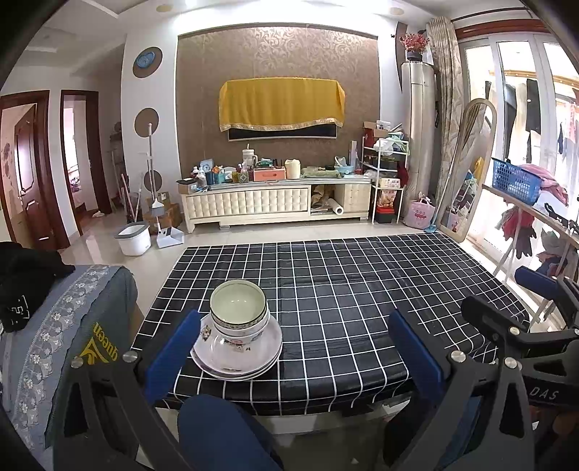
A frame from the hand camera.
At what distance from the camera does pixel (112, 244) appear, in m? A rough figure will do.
1.75
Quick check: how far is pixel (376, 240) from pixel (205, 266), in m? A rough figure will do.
0.65
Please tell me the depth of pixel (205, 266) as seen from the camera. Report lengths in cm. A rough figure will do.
69
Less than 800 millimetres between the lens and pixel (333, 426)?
Yep.
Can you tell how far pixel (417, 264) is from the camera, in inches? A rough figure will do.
27
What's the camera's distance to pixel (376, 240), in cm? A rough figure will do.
85
